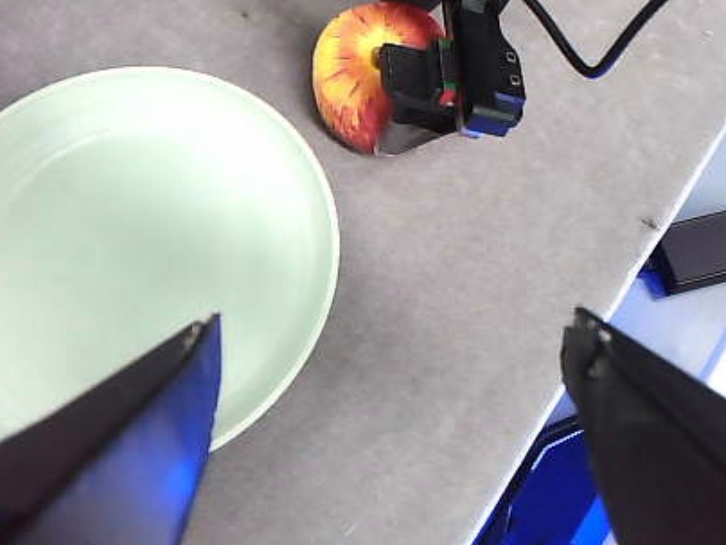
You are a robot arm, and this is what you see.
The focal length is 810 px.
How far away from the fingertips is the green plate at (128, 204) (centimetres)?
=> 31.9 cm.
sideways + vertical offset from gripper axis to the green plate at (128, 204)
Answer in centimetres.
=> It's 13.7 cm to the left and 9.0 cm down.
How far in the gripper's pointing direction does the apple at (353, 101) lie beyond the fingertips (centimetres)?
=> 25.6 cm or so.
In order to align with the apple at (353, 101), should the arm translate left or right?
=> Left, judging by the image.
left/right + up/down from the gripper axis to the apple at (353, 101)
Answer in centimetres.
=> To line the gripper up with the apple at (353, 101) in its own frame, it should move 2.0 cm to the left and 3.1 cm down.
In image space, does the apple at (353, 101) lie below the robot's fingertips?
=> No.
